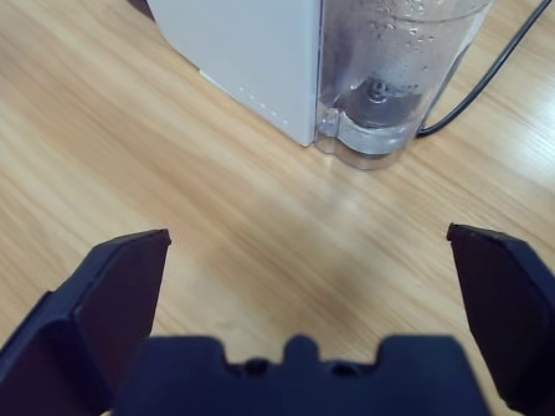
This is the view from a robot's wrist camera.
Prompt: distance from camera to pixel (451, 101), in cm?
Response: 32.5 centimeters

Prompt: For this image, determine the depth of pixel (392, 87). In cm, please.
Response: 21.7 centimeters

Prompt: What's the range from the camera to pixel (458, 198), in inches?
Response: 11.5 inches

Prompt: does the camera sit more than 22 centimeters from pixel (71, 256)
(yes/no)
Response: Yes

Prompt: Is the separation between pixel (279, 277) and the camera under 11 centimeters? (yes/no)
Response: No

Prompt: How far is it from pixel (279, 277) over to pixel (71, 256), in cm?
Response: 16.0 centimeters

